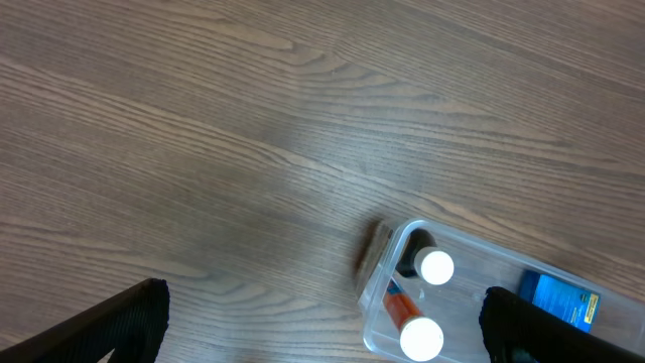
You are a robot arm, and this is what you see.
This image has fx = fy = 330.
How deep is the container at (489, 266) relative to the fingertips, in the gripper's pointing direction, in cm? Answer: 25 cm in the pointing direction.
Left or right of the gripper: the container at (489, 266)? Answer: Right for the container at (489, 266).
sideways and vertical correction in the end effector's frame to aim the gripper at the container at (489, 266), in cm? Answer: Shift 21 cm right and 20 cm down.
